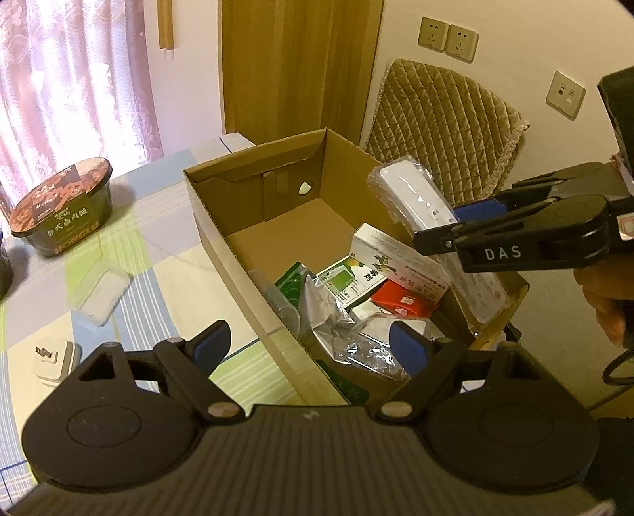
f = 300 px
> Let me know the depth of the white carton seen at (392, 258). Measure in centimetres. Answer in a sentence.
The range from the camera to the white carton seen at (392, 258) is 32.7cm.
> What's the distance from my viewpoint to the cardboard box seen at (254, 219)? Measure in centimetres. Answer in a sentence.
The cardboard box seen at (254, 219) is at a depth of 42.5cm.
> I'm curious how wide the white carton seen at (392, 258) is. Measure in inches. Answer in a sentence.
The breadth of the white carton seen at (392, 258) is about 1.8in.
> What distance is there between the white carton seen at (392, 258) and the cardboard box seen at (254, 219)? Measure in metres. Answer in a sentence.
The white carton seen at (392, 258) and the cardboard box seen at (254, 219) sit about 0.209m from each other.
